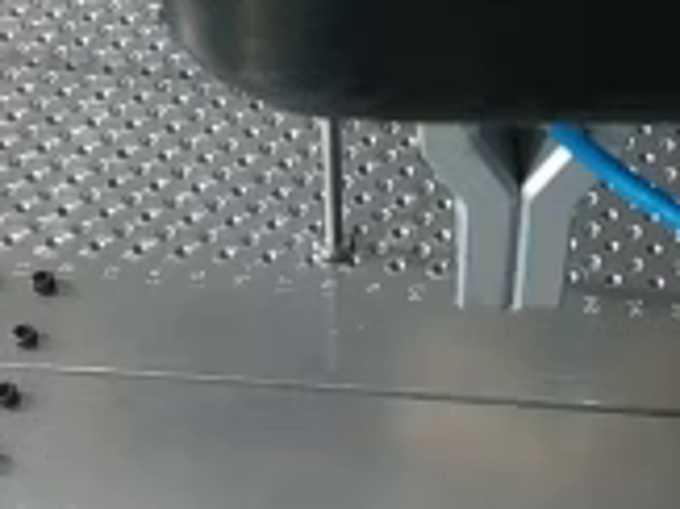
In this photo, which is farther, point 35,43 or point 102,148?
point 35,43

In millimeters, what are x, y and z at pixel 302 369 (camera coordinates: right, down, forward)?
(-16, 49, 552)

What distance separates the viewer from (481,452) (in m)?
0.524

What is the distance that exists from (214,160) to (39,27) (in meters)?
0.144

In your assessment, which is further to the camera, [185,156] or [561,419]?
[185,156]

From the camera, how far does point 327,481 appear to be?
0.516m

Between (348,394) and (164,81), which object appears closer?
(348,394)

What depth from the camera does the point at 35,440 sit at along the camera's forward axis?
0.531 metres

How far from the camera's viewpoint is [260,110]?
657mm

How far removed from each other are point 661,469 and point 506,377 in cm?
7.5

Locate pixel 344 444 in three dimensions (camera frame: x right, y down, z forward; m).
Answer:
(0.002, 0.078, 0.527)

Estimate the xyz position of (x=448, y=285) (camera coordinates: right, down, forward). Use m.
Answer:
(0.050, 0.014, 0.580)

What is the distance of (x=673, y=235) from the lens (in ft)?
1.960

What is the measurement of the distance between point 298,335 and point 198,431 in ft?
0.206

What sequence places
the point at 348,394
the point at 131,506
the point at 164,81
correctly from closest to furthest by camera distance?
1. the point at 131,506
2. the point at 348,394
3. the point at 164,81

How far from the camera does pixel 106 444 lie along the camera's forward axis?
0.529 m

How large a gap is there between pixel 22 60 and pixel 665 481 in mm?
396

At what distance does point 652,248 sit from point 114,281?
251 millimetres

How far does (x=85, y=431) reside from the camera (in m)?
0.533

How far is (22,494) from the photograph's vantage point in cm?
51.5

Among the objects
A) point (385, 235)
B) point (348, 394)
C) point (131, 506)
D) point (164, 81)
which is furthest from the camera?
point (164, 81)

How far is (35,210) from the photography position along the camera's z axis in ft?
2.011

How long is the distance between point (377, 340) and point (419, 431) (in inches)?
1.98
